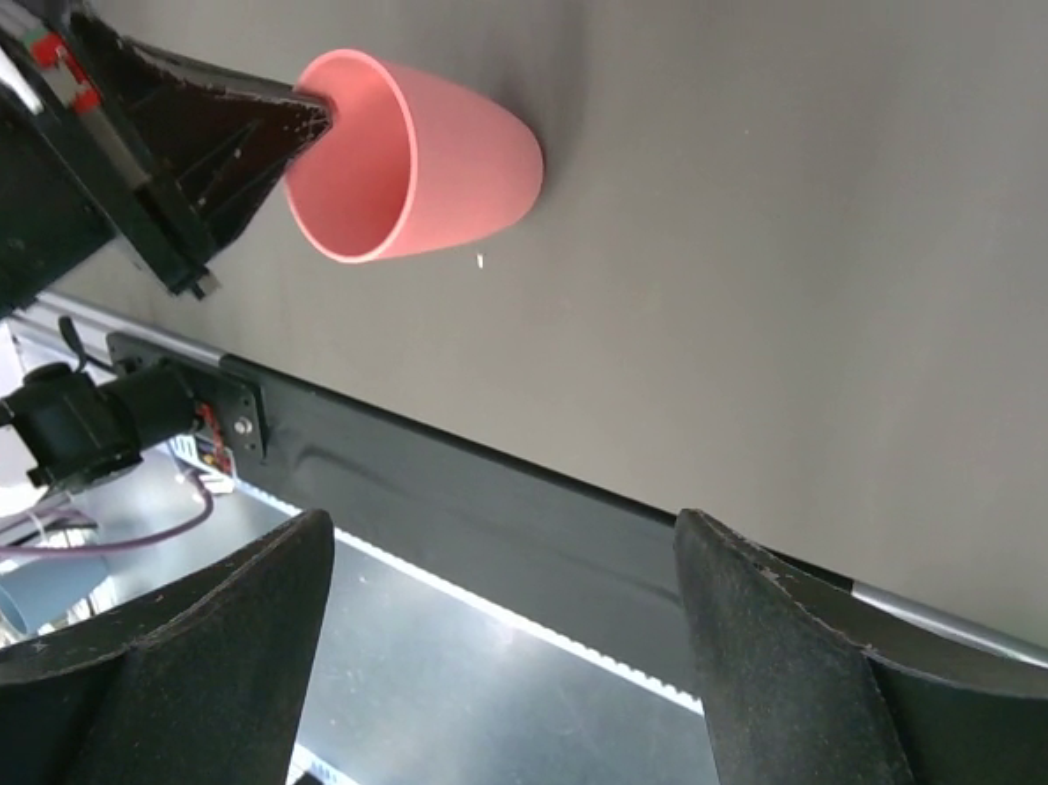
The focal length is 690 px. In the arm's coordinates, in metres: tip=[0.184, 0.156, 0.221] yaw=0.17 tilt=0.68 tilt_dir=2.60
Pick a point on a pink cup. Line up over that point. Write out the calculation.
Pink cup: at (420, 168)
Where the gripper would land: (752, 302)
Error right in the picture ≈ -0.105 m
Error up in the picture ≈ 0.059 m
Picture right, in the arm's axes = (cos(yaw), sin(yaw)) = (cos(0.17), sin(0.17)) = (0.986, 0.169)
Picture up, in the arm's axes = (-sin(yaw), cos(yaw)) = (-0.169, 0.986)
Move = error right · picture right + error up · picture up = -0.105 · (0.986, 0.169) + 0.059 · (-0.169, 0.986) = (-0.114, 0.040) m
Target = tip + move = (0.184, 0.156) + (-0.114, 0.040) = (0.070, 0.196) m
Distance to move = √((-0.114)² + 0.040²) = 0.121 m
Lined up before the move (within 0.02 m)? 0.121 ≥ 0.02, so no
